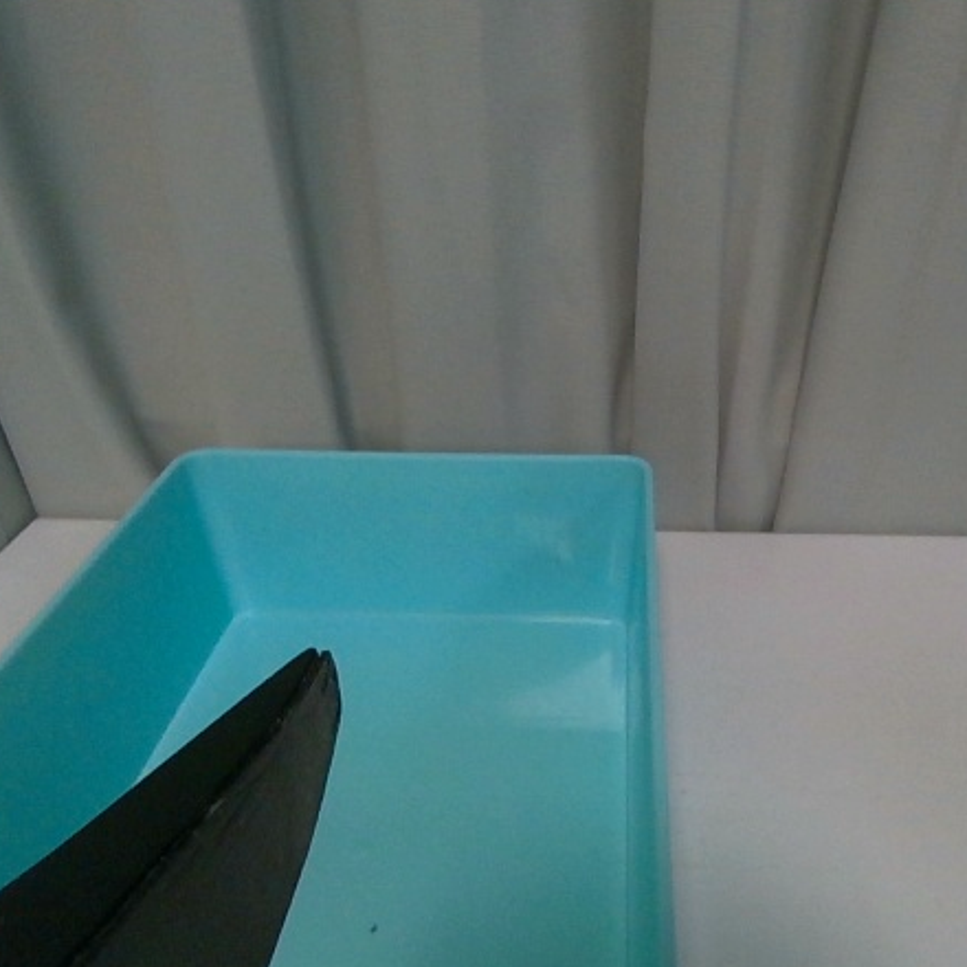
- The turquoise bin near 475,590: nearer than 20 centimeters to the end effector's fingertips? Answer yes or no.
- no
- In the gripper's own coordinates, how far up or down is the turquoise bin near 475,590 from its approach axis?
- down by 22.5 centimeters
